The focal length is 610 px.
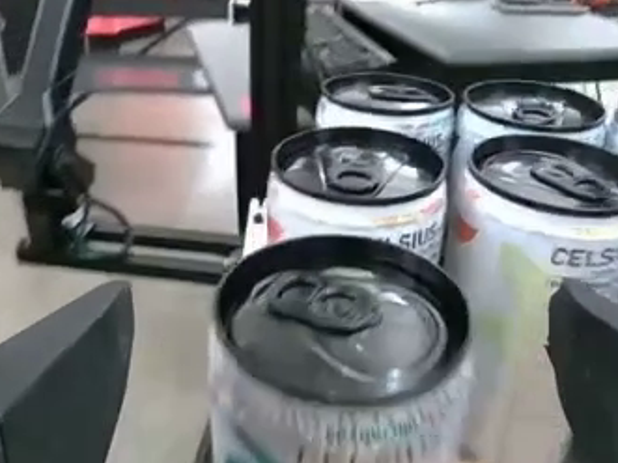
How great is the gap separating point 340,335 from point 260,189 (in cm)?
44.1

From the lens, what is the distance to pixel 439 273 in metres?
0.133

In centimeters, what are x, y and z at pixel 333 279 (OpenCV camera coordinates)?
(0.5, 1.0, 13.4)

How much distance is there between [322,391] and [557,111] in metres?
0.168

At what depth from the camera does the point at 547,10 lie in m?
1.165

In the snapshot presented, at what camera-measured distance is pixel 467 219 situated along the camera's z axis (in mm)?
181

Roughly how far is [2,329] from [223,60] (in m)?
1.187

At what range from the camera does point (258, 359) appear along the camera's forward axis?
0.391ft

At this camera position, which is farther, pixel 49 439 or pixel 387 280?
pixel 387 280

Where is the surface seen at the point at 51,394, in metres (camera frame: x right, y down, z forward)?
(-0.032, 0.020, 0.074)

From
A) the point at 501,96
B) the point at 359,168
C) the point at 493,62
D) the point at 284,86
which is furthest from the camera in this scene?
the point at 493,62

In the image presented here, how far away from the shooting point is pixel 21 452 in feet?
0.223

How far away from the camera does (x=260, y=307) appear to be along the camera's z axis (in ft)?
0.424

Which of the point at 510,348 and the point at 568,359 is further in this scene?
the point at 510,348

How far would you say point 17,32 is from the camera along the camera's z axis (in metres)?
2.818

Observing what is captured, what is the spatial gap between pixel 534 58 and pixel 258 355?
35.13 inches

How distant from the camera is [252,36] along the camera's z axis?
47.9 cm

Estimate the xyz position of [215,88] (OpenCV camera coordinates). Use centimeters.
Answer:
(-14.8, -22.6, 94.7)

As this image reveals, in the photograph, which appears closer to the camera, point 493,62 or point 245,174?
point 245,174

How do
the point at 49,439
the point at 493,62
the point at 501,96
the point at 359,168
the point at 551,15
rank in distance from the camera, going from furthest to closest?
the point at 551,15 → the point at 493,62 → the point at 501,96 → the point at 359,168 → the point at 49,439

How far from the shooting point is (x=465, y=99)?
23.0cm

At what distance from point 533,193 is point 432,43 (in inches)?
32.90
